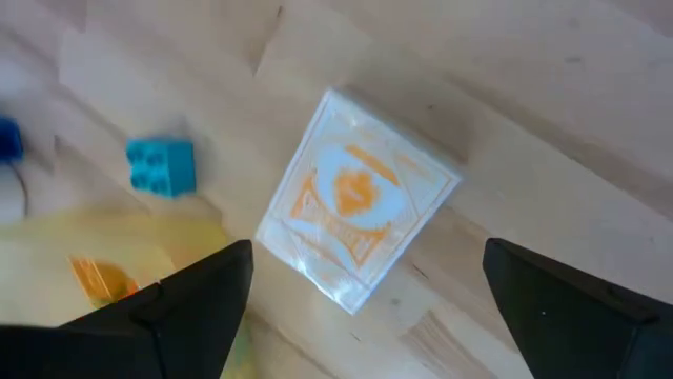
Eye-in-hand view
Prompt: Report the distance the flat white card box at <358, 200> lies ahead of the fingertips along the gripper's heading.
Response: about 4.6 centimetres

